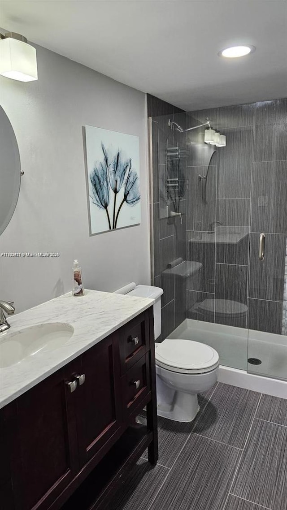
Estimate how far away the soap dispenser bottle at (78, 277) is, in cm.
202.1
